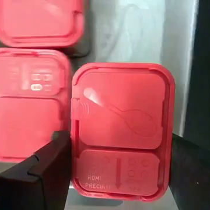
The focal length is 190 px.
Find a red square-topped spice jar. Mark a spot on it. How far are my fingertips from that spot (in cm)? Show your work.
Where the fingertips would meet: pixel (115, 139), depth: about 11.0 cm
Red square-topped spice jar: pixel (122, 128), depth: about 8.8 cm
Ahead = object depth - fingertip depth = 8.8 - 11.0 = -2.2 cm
Right of the fingertips: about 0.1 cm
Down from the fingertips: about -0.9 cm
Total distance = sqrt(ahead^2 + right^2 + down^2) = sqrt((-2.2)^2 + 0.1^2 + (-0.9)^2) = 2.4 cm
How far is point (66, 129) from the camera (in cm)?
10.5
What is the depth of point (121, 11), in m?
0.17
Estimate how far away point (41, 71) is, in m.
0.10
